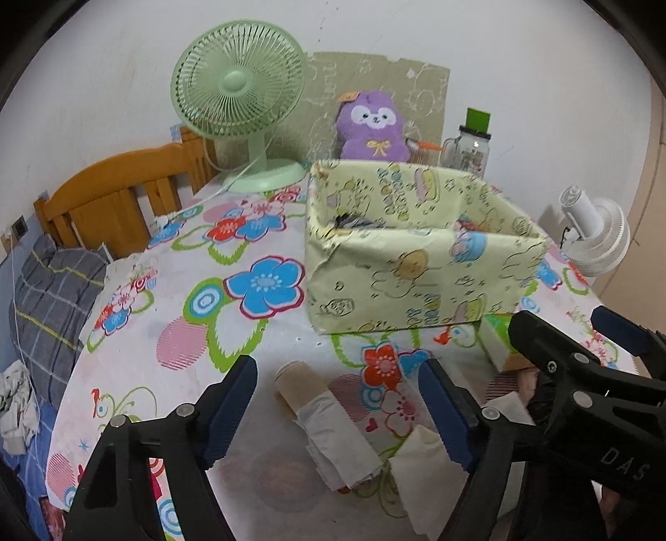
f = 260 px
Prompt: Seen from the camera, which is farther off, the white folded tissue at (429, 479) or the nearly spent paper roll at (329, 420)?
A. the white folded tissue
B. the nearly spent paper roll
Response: B. the nearly spent paper roll

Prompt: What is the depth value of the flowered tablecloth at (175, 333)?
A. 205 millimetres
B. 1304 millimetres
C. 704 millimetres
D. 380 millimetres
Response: A. 205 millimetres

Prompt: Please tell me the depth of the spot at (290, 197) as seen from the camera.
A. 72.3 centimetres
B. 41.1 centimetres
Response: B. 41.1 centimetres

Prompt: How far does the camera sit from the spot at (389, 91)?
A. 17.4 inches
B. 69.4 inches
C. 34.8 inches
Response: A. 17.4 inches

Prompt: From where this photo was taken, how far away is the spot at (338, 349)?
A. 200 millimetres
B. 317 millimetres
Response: A. 200 millimetres

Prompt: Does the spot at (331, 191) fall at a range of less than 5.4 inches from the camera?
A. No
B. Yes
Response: A. No

